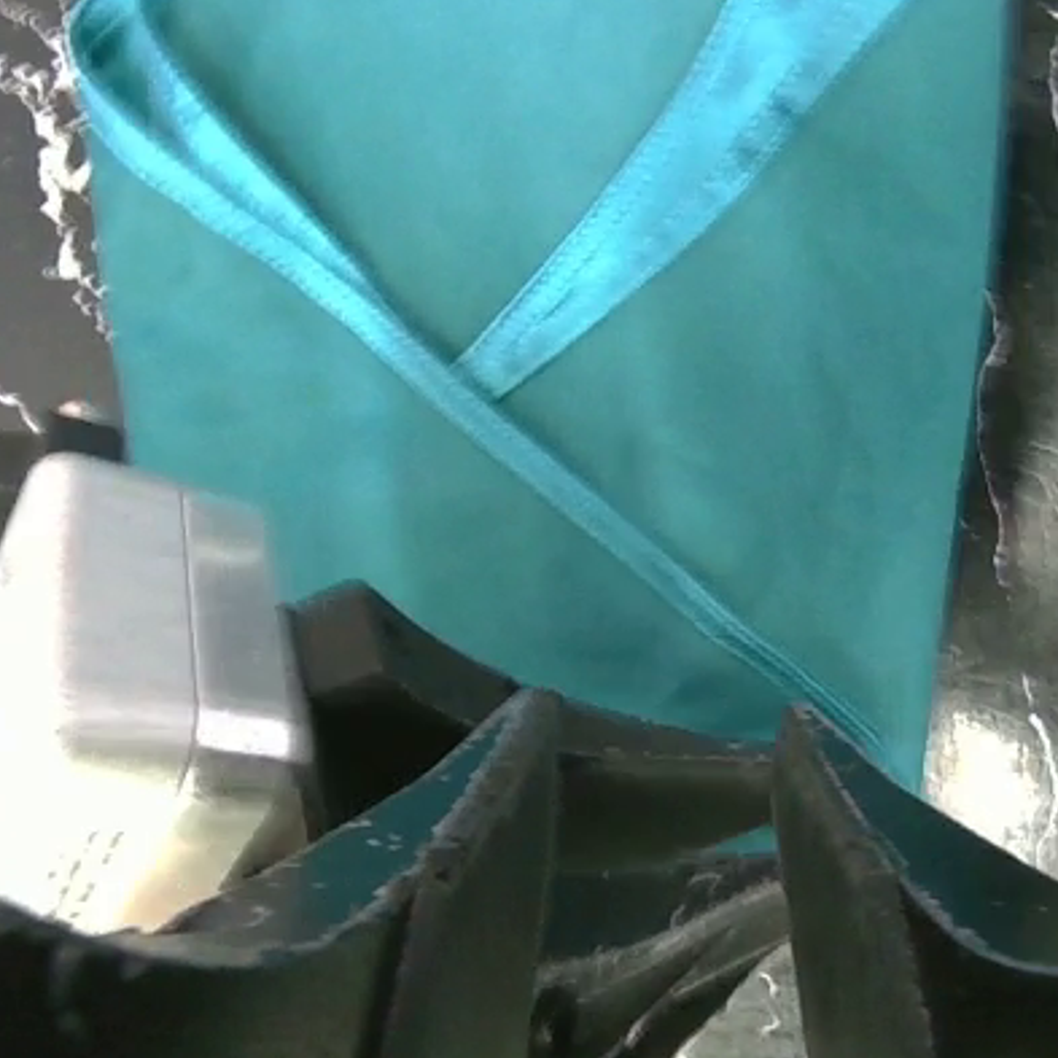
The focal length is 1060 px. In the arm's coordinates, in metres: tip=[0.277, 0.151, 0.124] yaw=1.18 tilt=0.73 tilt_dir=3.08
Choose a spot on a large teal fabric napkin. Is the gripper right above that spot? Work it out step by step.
Large teal fabric napkin: pixel (547, 262)
Spot straight below the gripper: (781, 593)
Offset right in the picture ≈ -0.057 m
Offset up in the picture ≈ 0.077 m
Picture right, in the arm's axes = (cos(yaw), sin(yaw)) = (cos(1.18), sin(1.18)) = (0.381, 0.925)
Picture up, in the arm's axes = (-sin(yaw), cos(yaw)) = (-0.925, 0.381)
Move = offset right × picture right + offset up × picture up = -0.057 × (0.381, 0.925) + 0.077 × (-0.925, 0.381) = (-0.093, -0.023) m
Goal = tip + move = (0.277, 0.151) + (-0.093, -0.023) = (0.184, 0.128) m
Length of the move = √((-0.093)² + (-0.023)²) = 0.096 m
Lined up (within 0.02 m)? 0.096 ≥ 0.02, so no
